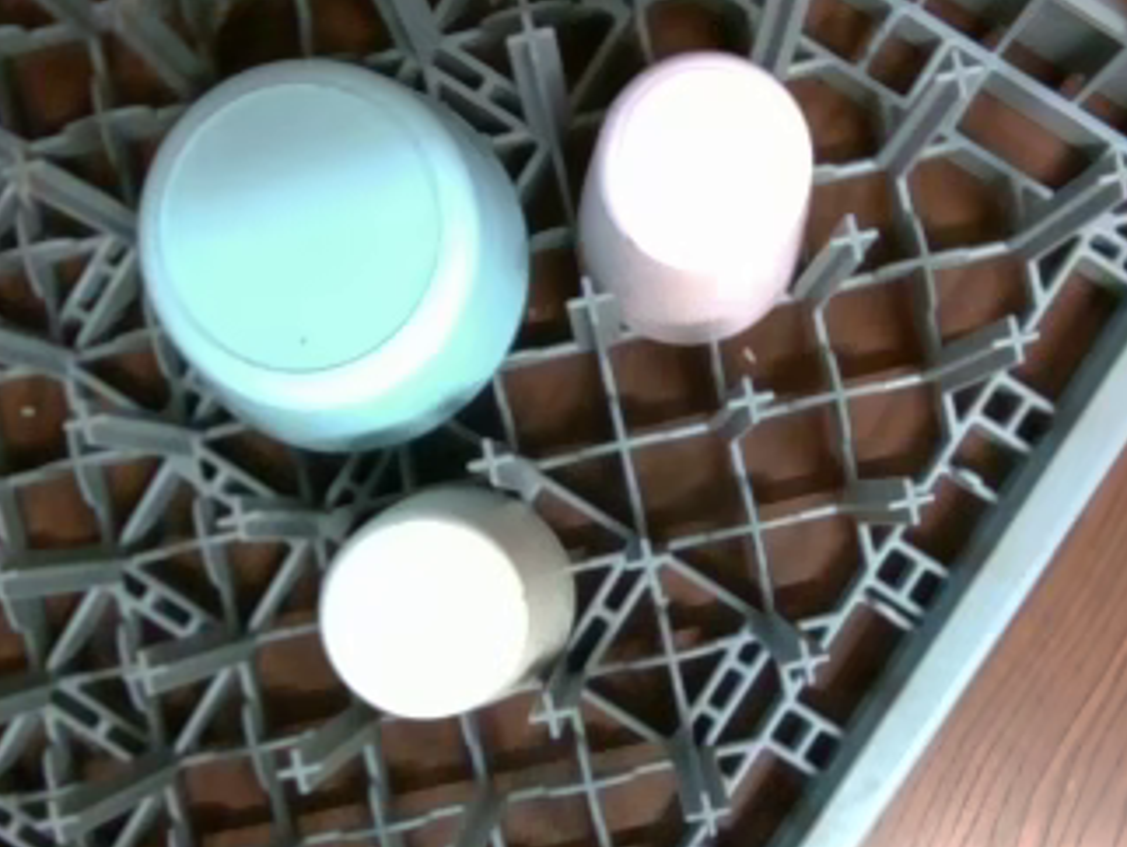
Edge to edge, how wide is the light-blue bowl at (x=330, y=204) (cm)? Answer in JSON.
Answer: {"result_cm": 11.2}
